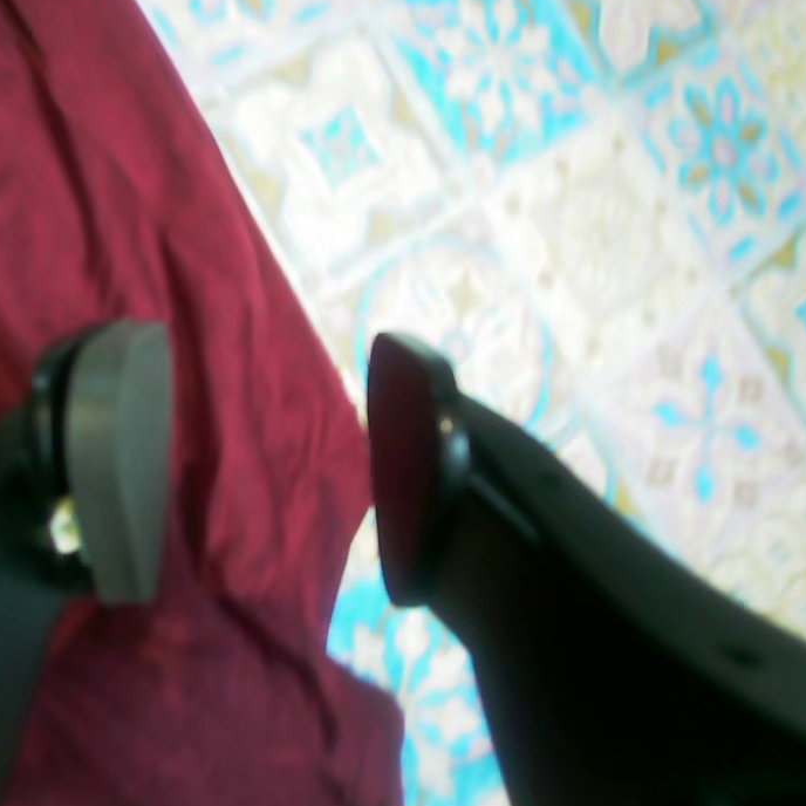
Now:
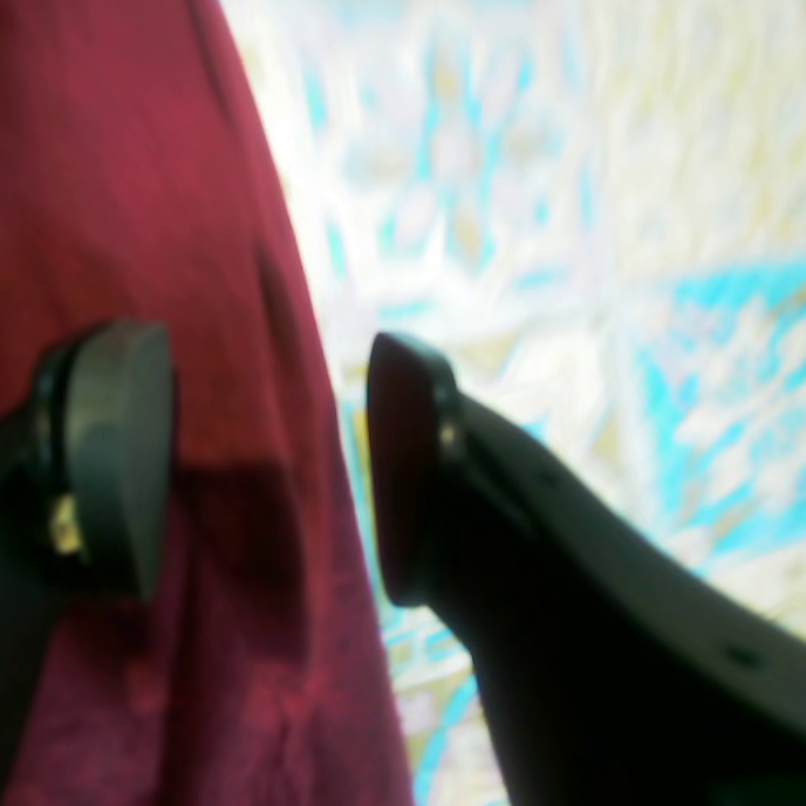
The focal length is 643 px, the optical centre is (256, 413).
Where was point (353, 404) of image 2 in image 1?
[212, 119]
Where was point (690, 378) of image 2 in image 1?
[439, 58]
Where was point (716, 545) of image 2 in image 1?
[502, 159]
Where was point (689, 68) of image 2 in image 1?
out of view
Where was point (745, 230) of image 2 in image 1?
out of view
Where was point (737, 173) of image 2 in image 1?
out of view
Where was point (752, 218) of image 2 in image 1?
out of view
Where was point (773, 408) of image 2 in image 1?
[505, 63]
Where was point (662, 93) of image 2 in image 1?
out of view
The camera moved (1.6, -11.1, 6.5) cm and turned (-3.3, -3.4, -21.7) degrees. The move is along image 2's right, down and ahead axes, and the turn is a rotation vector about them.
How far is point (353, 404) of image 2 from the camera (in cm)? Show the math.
In image 1: (212, 119)
Lens distortion: small
With the camera's turn undone = (212, 119) rotated by (3.3, 3.4, 21.7) degrees = (371, 85)
Disparity in y = 85 - 404 = -319 px
Pixels from centre = 85 - 413 = -328 px
Depth = (focal length * move down - pixels from centre * move ahead) / disparity = (643 * (-11.1) - (-328) * 6.5) / (-319) = (-7137.3 - (-2132)) / (-319) = -5005.3 / (-319) = 15.7 cm
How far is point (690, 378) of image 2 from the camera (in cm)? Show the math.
In image 1: (439, 58)
Lens distortion: small
With the camera's turn undone = (439, 58) rotated by (3.3, 3.4, 21.7) degrees = (620, 106)
Disparity in y = 106 - 378 = -272 px
Pixels from centre = 106 - 413 = -307 px
Depth = (focal length * move down - pixels from centre * move ahead) / disparity = (643 * (-11.1) - (-307) * 6.5) / (-272) = (-7137.3 - (-1995.5)) / (-272) = -5141.8 / (-272) = 18.9 cm
